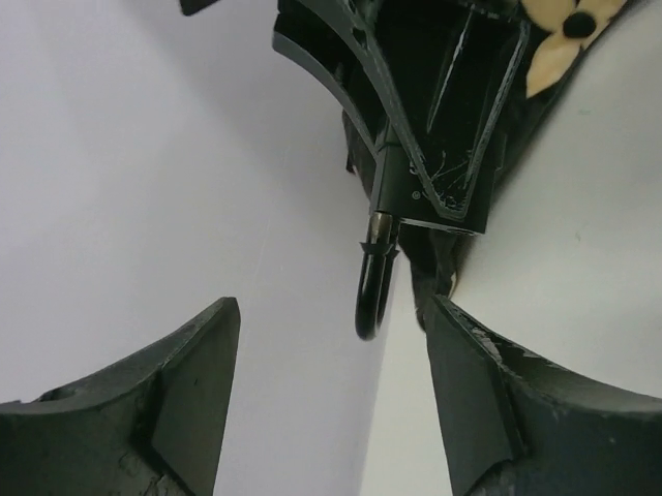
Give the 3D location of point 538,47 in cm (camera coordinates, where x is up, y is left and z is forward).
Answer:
(21.4, -22.0, 46.7)

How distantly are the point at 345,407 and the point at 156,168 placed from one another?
1.646ft

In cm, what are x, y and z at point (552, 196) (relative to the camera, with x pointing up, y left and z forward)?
(5.4, -23.2, 46.1)

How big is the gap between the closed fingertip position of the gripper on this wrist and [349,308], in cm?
63.8

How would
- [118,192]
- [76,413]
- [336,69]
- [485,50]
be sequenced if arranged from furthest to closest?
[118,192]
[336,69]
[485,50]
[76,413]

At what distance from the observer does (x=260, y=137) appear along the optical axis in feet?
2.625

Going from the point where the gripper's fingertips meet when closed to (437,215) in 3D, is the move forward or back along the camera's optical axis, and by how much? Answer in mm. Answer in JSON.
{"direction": "forward", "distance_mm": 41}

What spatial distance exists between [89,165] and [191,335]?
70.6cm

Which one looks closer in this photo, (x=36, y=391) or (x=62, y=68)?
(x=36, y=391)

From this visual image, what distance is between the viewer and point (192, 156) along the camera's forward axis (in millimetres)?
757

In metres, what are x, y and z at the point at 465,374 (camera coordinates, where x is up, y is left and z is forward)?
(-0.029, -0.031, 0.101)

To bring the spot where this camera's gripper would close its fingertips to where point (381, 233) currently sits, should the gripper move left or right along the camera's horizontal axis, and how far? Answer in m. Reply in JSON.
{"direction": "right", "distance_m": 0.021}

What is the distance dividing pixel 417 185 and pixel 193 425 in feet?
0.425

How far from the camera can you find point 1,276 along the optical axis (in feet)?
2.090

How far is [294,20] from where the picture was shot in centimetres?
21.1

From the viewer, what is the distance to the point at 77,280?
0.664 metres

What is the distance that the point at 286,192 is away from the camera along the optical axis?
0.793 m

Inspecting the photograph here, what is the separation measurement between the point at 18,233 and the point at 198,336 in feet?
2.284

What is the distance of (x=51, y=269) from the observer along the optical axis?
2.155 ft

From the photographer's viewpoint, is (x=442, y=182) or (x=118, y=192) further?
(x=118, y=192)

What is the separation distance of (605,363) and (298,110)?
661 mm

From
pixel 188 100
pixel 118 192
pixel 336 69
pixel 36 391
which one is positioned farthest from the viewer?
pixel 188 100

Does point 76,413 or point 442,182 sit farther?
point 442,182

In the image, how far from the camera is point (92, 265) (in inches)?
26.59

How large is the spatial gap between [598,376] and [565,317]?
0.063 meters

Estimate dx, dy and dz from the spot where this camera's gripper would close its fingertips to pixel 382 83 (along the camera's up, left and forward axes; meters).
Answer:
(0.084, -0.019, 0.025)

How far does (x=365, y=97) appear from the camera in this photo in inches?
8.43
